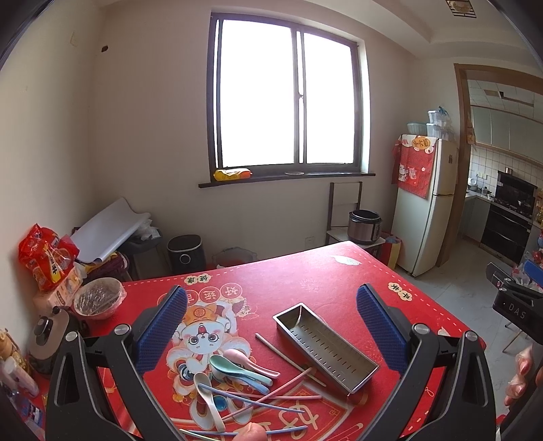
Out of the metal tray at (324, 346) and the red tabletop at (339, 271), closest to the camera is the metal tray.
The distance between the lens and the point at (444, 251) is 1.74 m.
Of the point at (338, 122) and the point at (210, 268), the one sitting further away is the point at (338, 122).
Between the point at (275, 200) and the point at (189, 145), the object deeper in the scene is the point at (275, 200).
